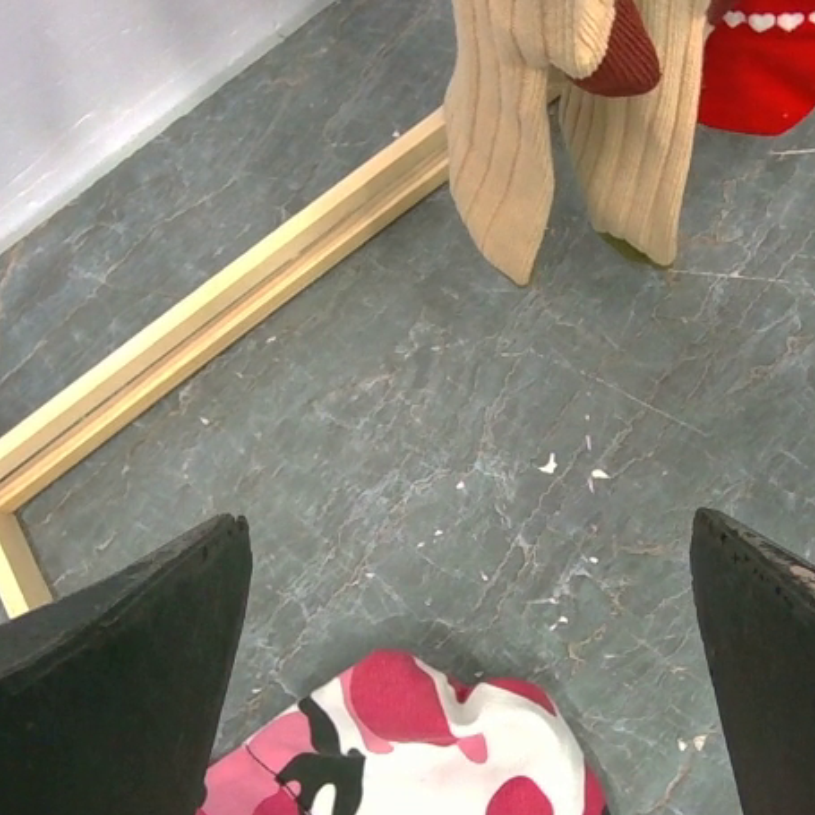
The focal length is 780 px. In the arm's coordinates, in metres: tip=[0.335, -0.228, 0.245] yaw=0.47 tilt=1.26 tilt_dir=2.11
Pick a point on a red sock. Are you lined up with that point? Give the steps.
Red sock: pixel (774, 43)
Spot straight below the gripper: (583, 646)
Error right in the picture ≈ 0.099 m
Error up in the picture ≈ 0.212 m
Picture right, in the arm's axes = (cos(yaw), sin(yaw)) = (cos(0.47), sin(0.47)) = (0.892, 0.453)
Picture up, in the arm's axes = (-sin(yaw), cos(yaw)) = (-0.453, 0.892)
Move = error right × picture right + error up × picture up = 0.099 × (0.892, 0.453) + 0.212 × (-0.453, 0.892) = (-0.008, 0.234) m
Goal = tip + move = (0.335, -0.228) + (-0.008, 0.234) = (0.327, 0.006) m
Length of the move = √((-0.008)² + 0.234²) = 0.234 m
Lined up (within 0.02 m)? 0.234 ≥ 0.02, so no
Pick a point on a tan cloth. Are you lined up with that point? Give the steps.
Tan cloth: pixel (557, 52)
Spot straight below the gripper: (583, 646)
Error right in the picture ≈ 0.021 m (as if seen from straight overhead; perspective puts the point's pixel left of the landing spot)
Error up in the picture ≈ 0.140 m
Picture right, in the arm's axes = (cos(yaw), sin(yaw)) = (cos(0.47), sin(0.47)) = (0.892, 0.453)
Picture up, in the arm's axes = (-sin(yaw), cos(yaw)) = (-0.453, 0.892)
Move = error right × picture right + error up × picture up = 0.021 × (0.892, 0.453) + 0.140 × (-0.453, 0.892) = (-0.045, 0.134) m
Goal = tip + move = (0.335, -0.228) + (-0.045, 0.134) = (0.290, -0.094) m
Length of the move = √((-0.045)² + 0.134²) = 0.141 m
Lined up (within 0.02 m)? 0.141 ≥ 0.02, so no
